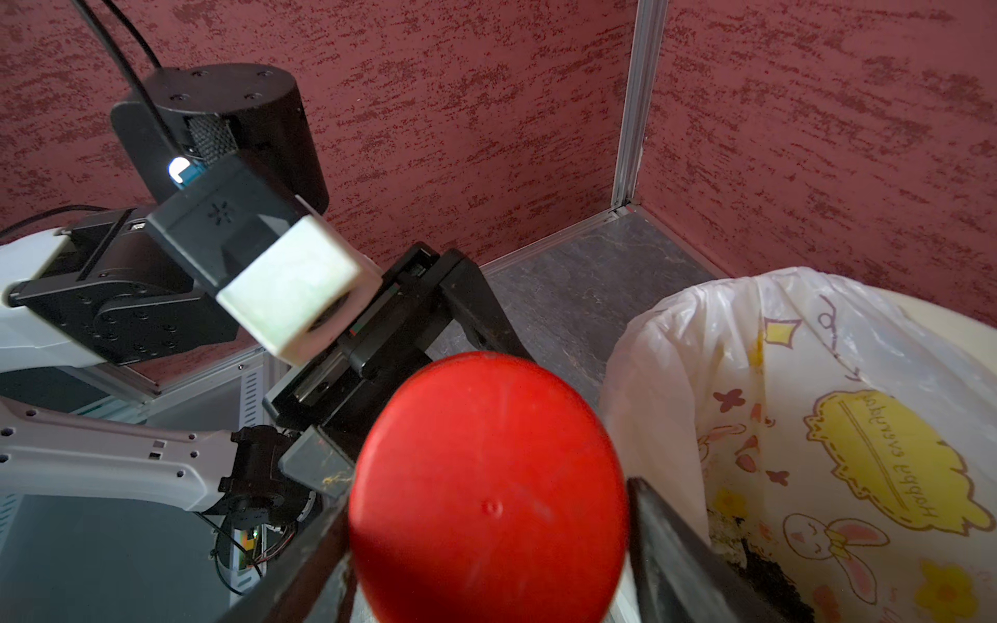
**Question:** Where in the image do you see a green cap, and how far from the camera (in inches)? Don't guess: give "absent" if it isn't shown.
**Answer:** absent

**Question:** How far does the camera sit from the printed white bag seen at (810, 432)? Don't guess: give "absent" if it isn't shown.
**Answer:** Approximately 10.0 inches

